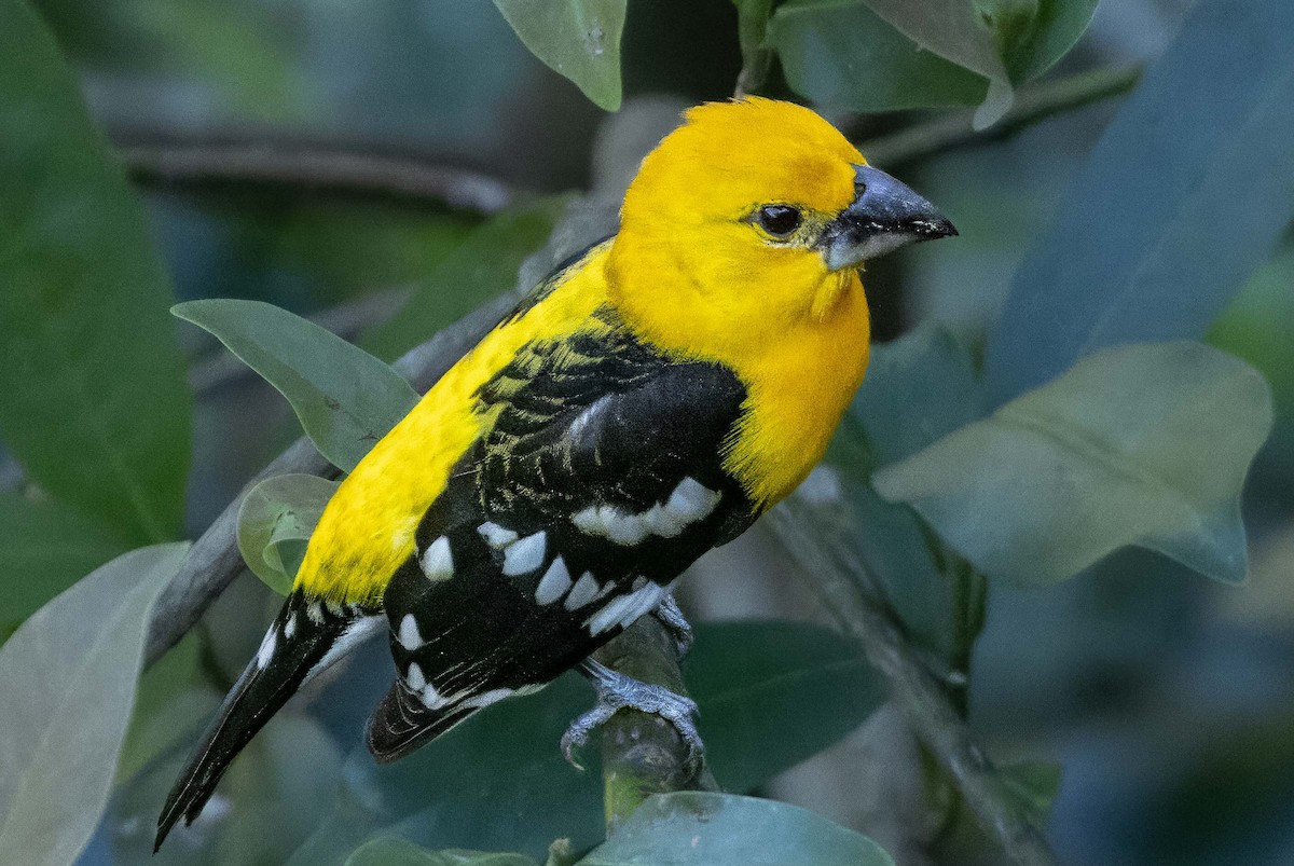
1. What depth would a depth sensor at the camera report for the green leaf at x=561, y=799?
A: 80.4 cm
B: 37.8 cm
B
2. Range to the bird?
A: 18.2 cm
B: 35.9 cm
B
3. How far from the camera would you say pixel x=635, y=668 is?
A: 23.1 cm
B: 38.5 cm
B
4. Depth-wise, pixel x=70, y=722 or pixel x=1200, y=214: which comes first?
A: pixel x=70, y=722
B: pixel x=1200, y=214
A
5. For this image, determine the depth of pixel x=396, y=564.
A: 59.4 cm
B: 36.4 cm
C: 13.6 cm
D: 22.3 cm
B
6. What's the length of the vector from pixel x=70, y=722 to the green leaf at x=561, y=799?
A: 6.1 cm
B: 11.7 cm
B
7. What is the distance between the bird at x=595, y=440 and pixel x=635, y=668, measured point to point?
A: 10.0 cm
B: 1.4 cm
C: 2.7 cm
D: 5.2 cm
D
